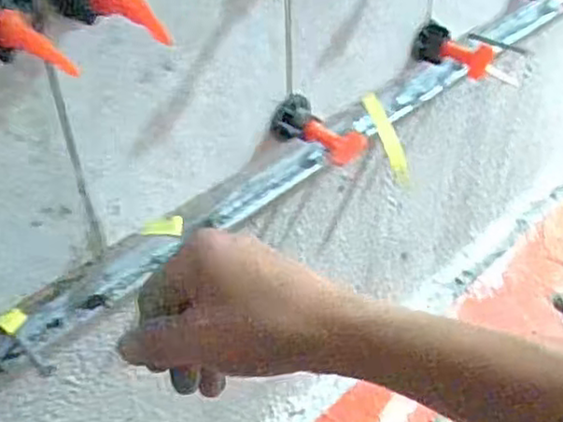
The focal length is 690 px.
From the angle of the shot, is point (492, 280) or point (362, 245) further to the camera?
point (492, 280)

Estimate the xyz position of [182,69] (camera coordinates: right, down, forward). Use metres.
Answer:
(-0.053, -0.076, 0.372)

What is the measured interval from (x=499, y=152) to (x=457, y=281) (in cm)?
17.3

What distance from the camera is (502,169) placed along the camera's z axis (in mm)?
855

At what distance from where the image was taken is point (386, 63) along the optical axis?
51.2 cm

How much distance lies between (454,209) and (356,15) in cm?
40.1

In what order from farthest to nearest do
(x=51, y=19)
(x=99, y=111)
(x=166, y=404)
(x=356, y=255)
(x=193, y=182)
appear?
(x=356, y=255), (x=166, y=404), (x=193, y=182), (x=99, y=111), (x=51, y=19)

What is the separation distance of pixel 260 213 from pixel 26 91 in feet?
0.763

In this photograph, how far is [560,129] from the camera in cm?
96.8

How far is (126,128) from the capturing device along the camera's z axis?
0.365 meters

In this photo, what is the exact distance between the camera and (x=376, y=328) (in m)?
0.310

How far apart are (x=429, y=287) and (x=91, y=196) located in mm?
564

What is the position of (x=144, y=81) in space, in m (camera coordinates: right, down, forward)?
(-0.071, -0.067, 0.359)

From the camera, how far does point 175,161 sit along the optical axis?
402 mm

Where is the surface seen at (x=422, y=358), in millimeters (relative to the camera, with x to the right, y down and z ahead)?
(62, 65, 304)

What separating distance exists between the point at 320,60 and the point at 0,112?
21.7 centimetres

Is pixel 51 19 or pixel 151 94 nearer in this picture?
pixel 51 19

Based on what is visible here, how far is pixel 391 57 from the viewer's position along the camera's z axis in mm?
513

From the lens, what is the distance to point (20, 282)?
1.183 ft

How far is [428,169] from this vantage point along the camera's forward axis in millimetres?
700

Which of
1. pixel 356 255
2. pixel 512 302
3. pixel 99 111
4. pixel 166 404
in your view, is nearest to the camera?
pixel 99 111

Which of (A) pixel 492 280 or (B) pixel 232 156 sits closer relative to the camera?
(B) pixel 232 156

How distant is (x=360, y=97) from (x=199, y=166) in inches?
5.92
